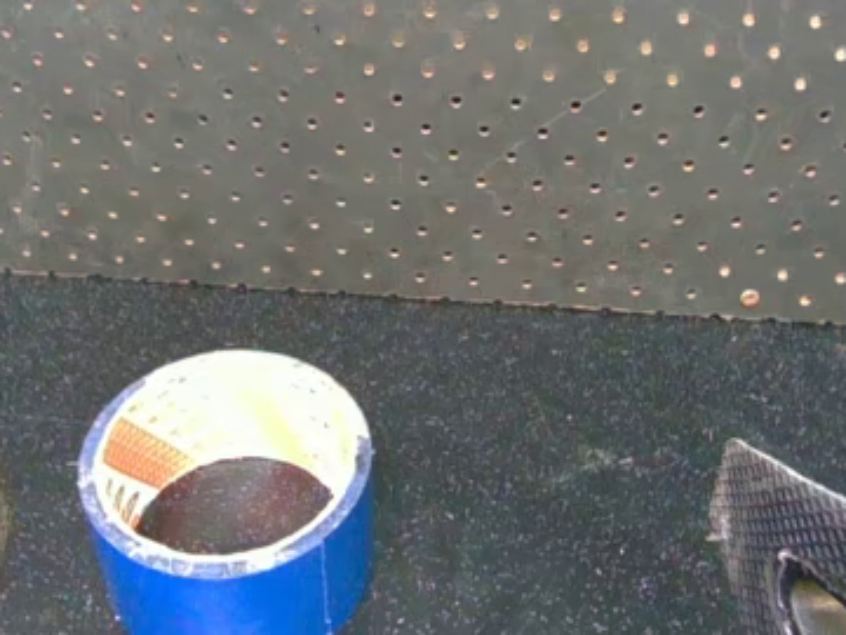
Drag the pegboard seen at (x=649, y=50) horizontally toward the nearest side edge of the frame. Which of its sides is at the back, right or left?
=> left
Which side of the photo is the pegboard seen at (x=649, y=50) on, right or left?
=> right
